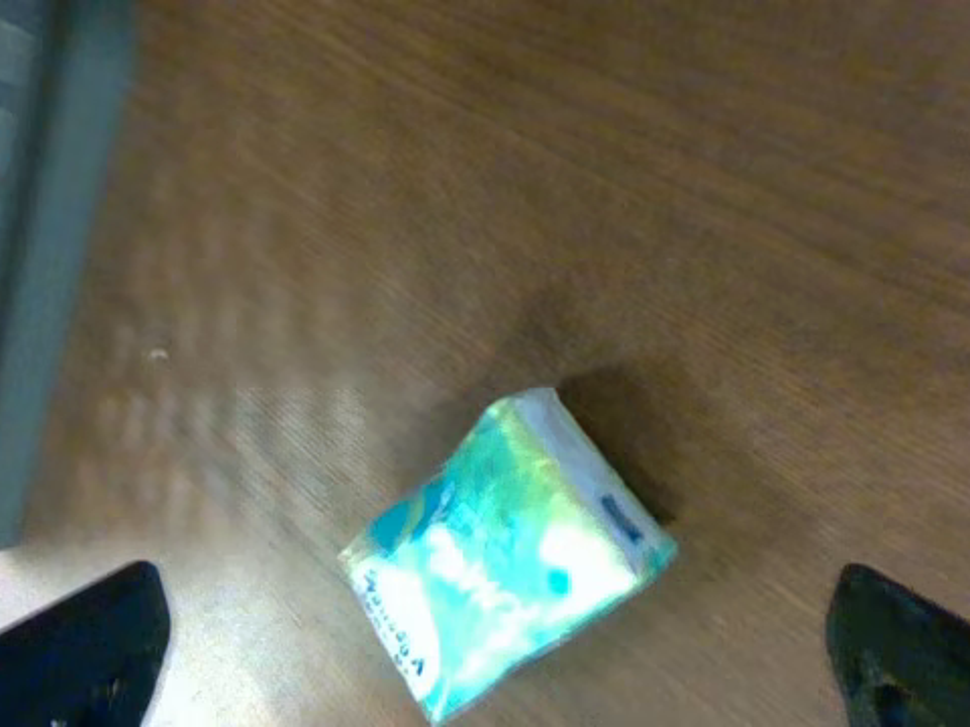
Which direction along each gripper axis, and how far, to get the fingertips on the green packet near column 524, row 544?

0.7 centimeters right, 2.3 centimeters down and 4.0 centimeters forward

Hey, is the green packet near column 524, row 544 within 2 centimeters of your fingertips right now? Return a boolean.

false

